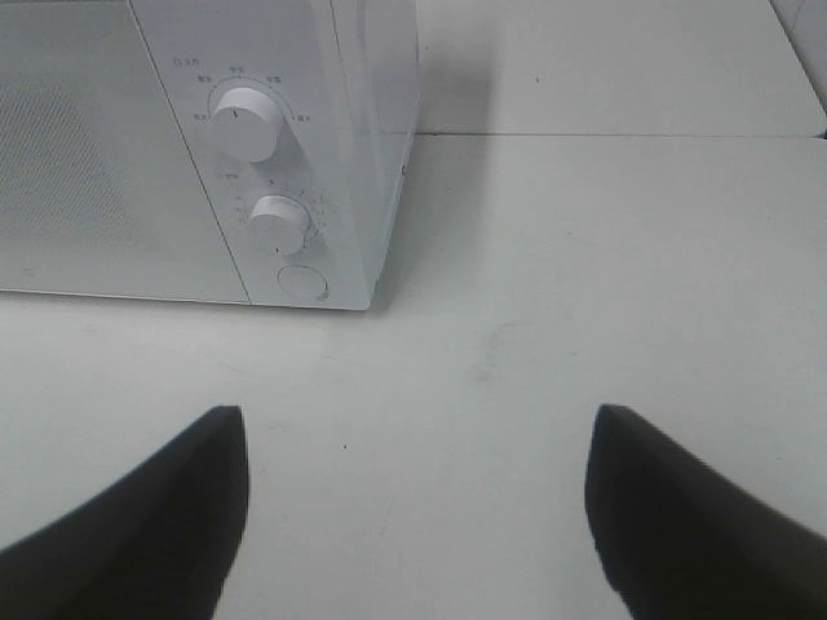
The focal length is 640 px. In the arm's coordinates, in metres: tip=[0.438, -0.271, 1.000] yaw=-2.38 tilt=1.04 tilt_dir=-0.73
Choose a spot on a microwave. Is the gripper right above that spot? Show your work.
Microwave: at (202, 149)
Where the gripper would land: below the image
Error right in the image: about -0.137 m
Error up in the image: about 0.248 m
Image right, in the arm's axes = (cos(yaw), sin(yaw)) = (cos(-2.38), sin(-2.38)) = (-0.724, -0.690)
Image up, in the arm's axes = (-sin(yaw), cos(yaw)) = (0.690, -0.724)
Move = error right * image right + error up * image up = -0.137 * (-0.724, -0.690) + 0.248 * (0.690, -0.724) = (0.270, -0.085) m
Goal = tip + move = (0.438, -0.271) + (0.270, -0.085) = (0.708, -0.356) m
Distance to move = sqrt(0.270^2 + (-0.085)^2) = 0.283 m
Lined up (within 0.02 m)? 0.283 >= 0.02, so no
